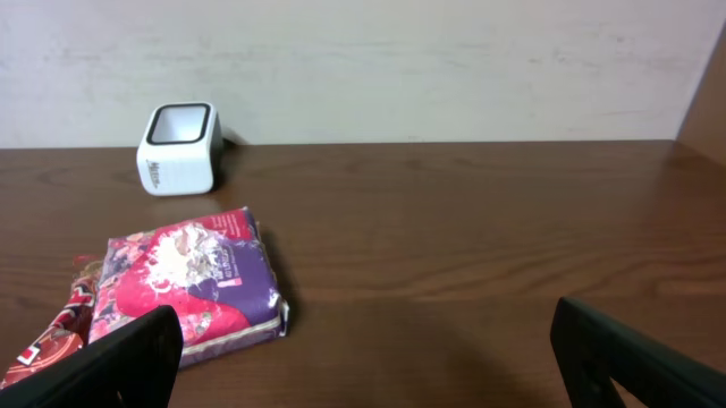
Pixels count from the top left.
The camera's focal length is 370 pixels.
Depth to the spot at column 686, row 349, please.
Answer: 10.7 in.
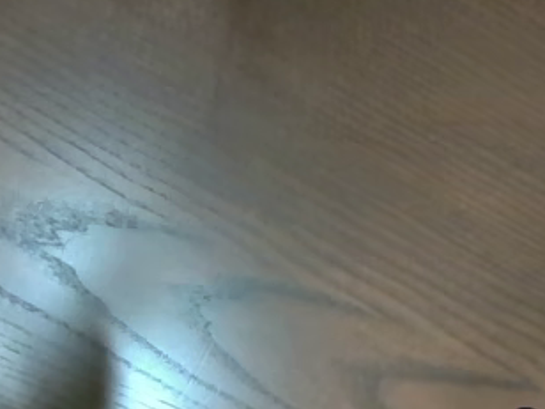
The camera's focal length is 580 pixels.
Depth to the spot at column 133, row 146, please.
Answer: 11.5 in.
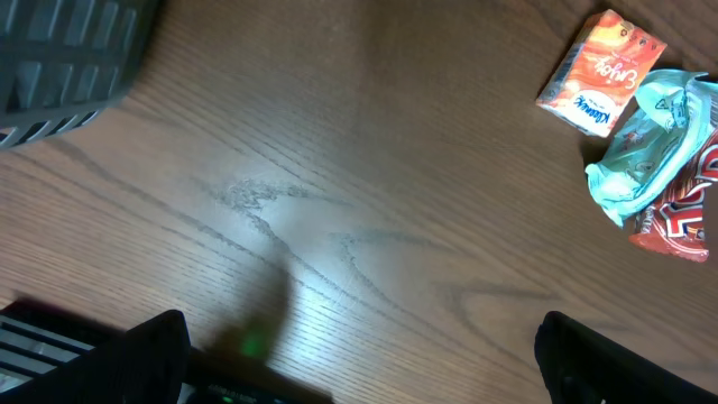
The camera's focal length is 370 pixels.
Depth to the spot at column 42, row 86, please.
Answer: 6.9 in.
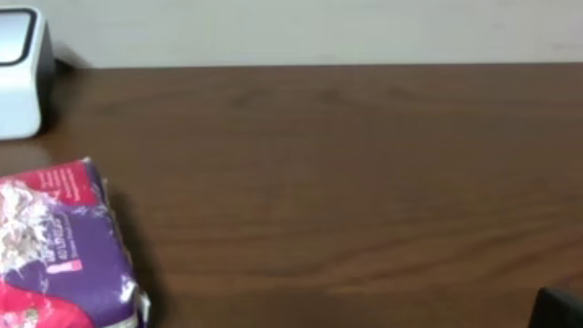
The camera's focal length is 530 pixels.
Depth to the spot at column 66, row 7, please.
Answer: 21.9 in.
